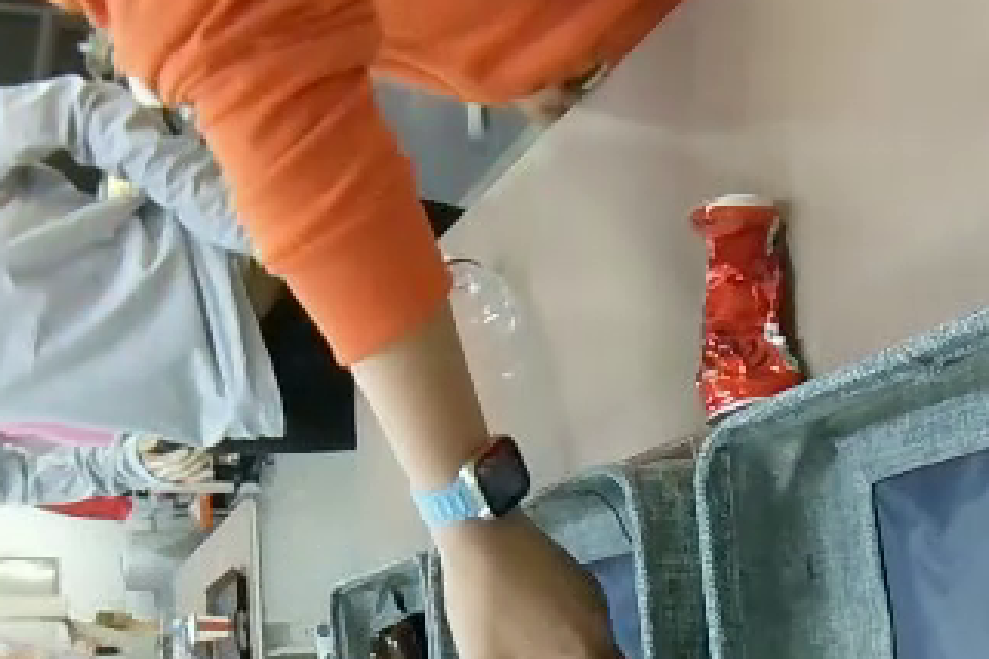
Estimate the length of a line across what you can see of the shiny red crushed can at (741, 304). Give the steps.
Actual span ≈ 4.6 cm
Edges: (706, 310), (788, 297)
Apparent span = √((788 - 706)² + (310 - 297)²) = 83 px
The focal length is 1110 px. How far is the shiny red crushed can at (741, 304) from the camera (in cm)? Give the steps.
Distance from the camera = focal length × actual span / apparent span = 1110 × 4.6 / 83 = 61.5 cm
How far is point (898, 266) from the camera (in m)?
0.538
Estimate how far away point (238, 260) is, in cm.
117.1
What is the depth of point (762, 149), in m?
0.634
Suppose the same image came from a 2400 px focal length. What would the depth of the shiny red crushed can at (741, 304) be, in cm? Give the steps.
Distance from the camera = focal length × actual span / apparent span = 2400 × 4.6 / 83 = 133.0 cm
